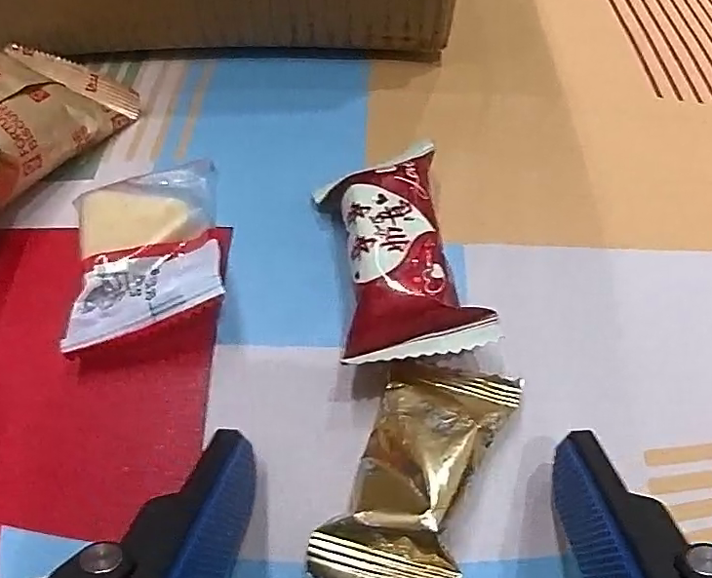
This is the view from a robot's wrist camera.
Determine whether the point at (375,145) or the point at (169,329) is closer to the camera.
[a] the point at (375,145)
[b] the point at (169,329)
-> b
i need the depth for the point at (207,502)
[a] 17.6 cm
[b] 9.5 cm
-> b
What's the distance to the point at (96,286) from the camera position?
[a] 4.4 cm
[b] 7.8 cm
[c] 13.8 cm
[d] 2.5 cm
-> c
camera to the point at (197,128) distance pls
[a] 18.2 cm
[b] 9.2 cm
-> a
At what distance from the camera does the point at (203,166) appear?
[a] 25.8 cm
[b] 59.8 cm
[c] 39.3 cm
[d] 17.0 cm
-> d
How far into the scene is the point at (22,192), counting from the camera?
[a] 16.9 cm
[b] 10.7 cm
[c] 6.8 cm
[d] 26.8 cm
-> a
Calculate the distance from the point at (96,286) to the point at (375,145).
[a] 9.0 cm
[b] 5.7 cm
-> a
